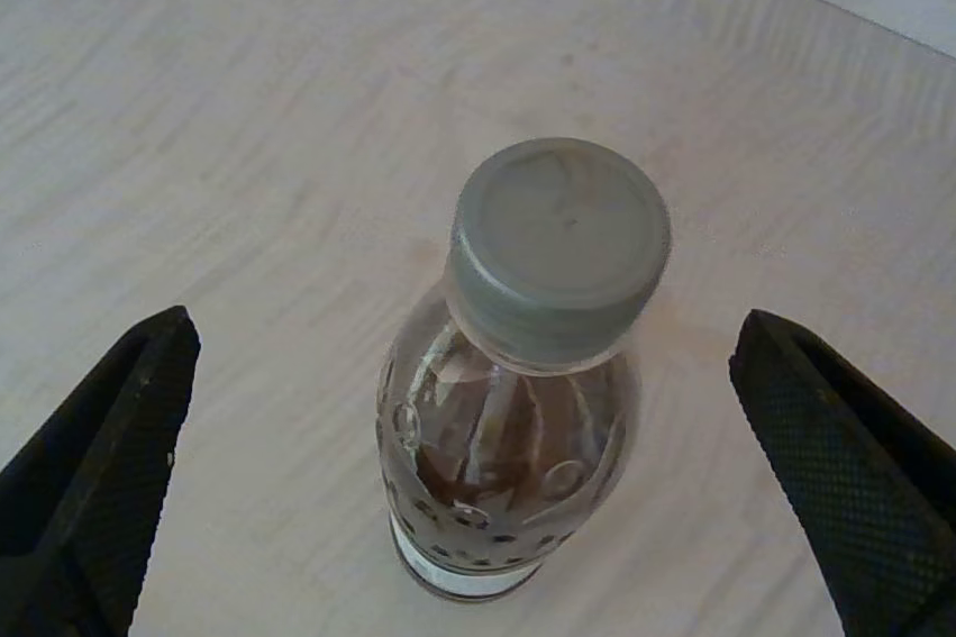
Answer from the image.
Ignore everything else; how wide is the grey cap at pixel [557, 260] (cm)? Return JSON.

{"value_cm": 3.0}

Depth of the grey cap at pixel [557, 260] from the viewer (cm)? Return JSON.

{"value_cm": 10.1}

